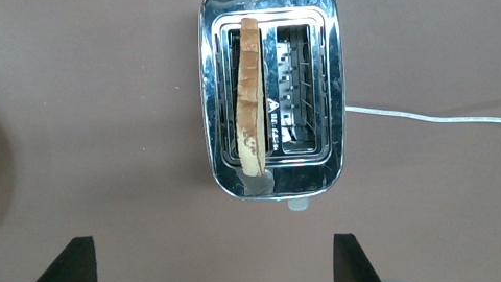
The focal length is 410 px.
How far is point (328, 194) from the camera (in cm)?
63.8
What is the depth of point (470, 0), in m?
0.600
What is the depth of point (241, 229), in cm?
64.9
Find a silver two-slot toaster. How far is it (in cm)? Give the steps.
Pixel: (293, 7)
Opposite edges: (201, 91), (343, 82)
Size in the image = √((343 − 201)² + (91 − 82)²) = 142 px
Real size ≈ 15.5 cm
Depth = focal length × real size / size in the image = 410 × 15.5 / 142 = 44.8 cm
